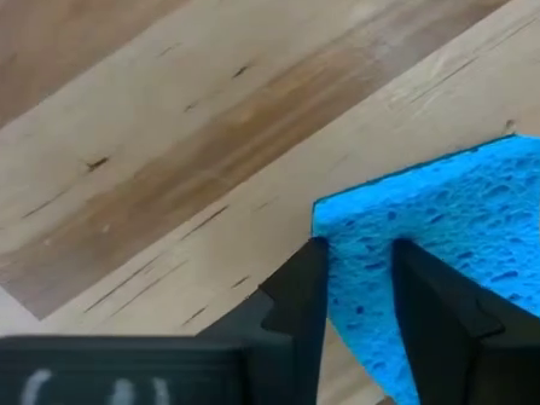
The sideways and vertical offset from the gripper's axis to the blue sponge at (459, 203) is 1.1 inches to the right and 0.5 inches up.
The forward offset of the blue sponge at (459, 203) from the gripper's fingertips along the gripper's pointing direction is 0.3 inches.
